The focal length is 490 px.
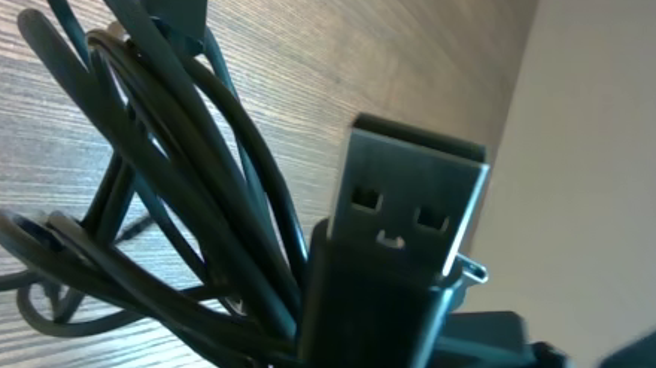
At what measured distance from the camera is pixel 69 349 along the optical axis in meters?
0.264

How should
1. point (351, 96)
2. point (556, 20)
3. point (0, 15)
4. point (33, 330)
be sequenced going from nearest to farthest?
point (0, 15), point (33, 330), point (351, 96), point (556, 20)

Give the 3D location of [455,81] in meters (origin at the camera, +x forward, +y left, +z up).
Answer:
(0.631, -0.165, 0.133)

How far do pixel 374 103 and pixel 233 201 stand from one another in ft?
1.285

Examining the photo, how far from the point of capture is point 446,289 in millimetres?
78

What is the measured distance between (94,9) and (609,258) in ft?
2.700

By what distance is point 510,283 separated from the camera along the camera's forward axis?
86.7 cm

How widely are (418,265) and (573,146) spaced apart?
0.852 meters

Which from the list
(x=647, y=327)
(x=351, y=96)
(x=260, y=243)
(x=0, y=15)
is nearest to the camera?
(x=260, y=243)

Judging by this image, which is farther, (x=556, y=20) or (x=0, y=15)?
(x=556, y=20)

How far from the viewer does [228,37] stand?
30.6 cm

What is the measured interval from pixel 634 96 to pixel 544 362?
75.3 cm

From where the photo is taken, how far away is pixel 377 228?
0.256ft

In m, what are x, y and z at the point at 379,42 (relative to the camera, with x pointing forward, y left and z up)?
(0.454, -0.048, 0.131)

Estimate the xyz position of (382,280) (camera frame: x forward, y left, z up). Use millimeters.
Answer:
(78, -9, -16)

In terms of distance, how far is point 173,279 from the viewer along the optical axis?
31.5 centimetres

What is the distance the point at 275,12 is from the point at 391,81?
0.188m

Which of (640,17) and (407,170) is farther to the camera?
(640,17)

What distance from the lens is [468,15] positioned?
612mm

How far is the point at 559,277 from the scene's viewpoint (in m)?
0.823

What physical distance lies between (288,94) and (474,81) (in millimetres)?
408

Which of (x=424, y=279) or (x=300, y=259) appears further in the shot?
(x=300, y=259)

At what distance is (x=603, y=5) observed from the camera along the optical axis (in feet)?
2.659
